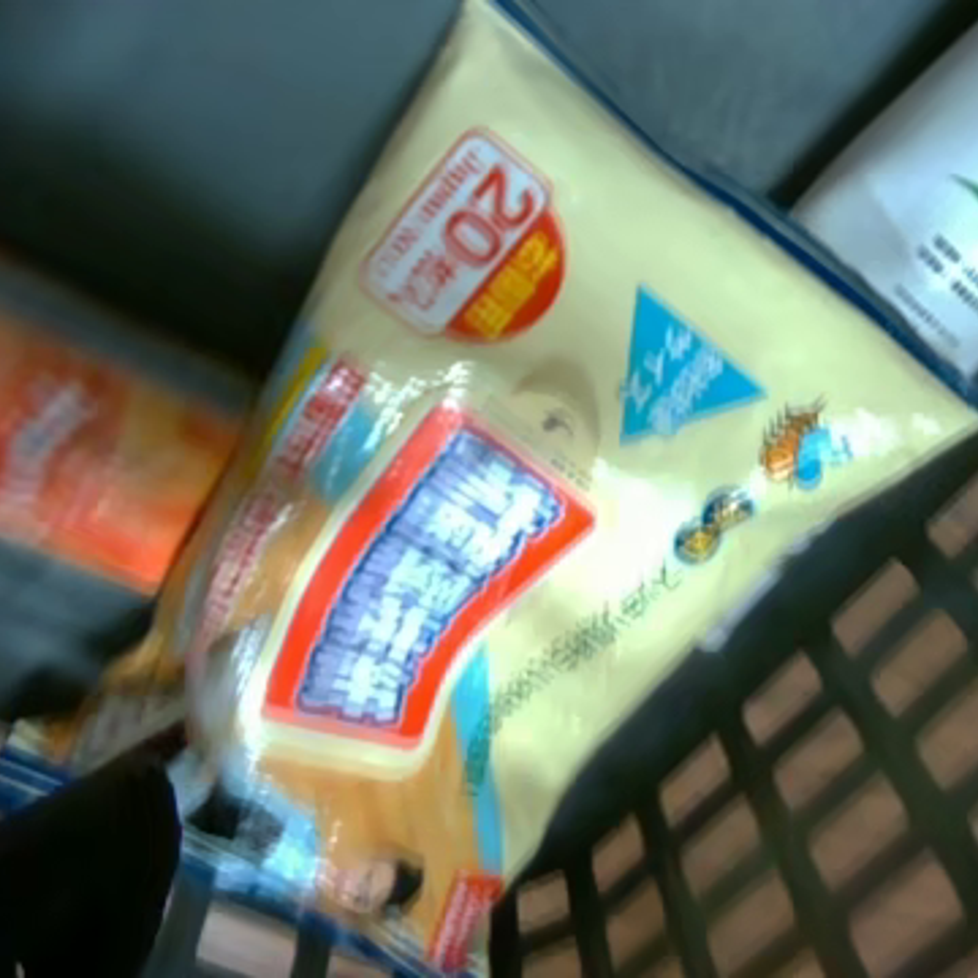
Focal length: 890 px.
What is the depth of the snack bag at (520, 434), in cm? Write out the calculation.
Actual span: about 17.0 cm
Edge pixels: (201, 782), (731, 206)
Span in pixels = sqrt((731 - 201)^2 + (782 - 206)^2) = 783 px
Depth = focal length * actual span / span in pixels = 890 * 17.0 / 783 = 19.3 cm
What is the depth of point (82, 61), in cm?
17.4
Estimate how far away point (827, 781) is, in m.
0.220
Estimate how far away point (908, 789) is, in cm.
20.2
